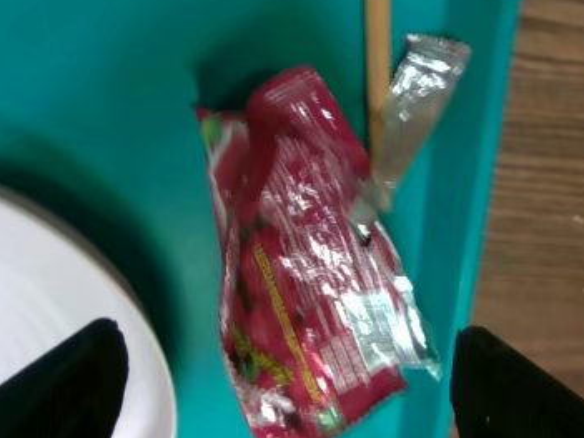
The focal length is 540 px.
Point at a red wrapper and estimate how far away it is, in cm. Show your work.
Location: (295, 365)
Endpoints: (224, 285), (385, 233)
Size in pixels = √((385 − 224)² + (285 − 233)²) = 169 px
True size ≈ 5.2 cm
Distance from the camera = focal length × true size ÷ size in pixels = 540 × 5.2 ÷ 169 = 16.6 cm
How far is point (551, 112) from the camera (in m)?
0.18
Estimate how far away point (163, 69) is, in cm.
16.5
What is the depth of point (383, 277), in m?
0.17
